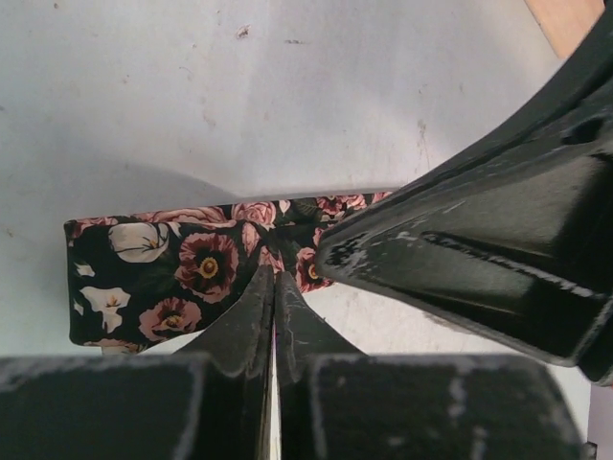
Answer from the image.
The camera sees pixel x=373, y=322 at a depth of 9.8 in.
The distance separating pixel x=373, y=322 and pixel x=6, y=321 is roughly 7.4 in.
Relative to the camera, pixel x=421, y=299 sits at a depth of 5.1 in.
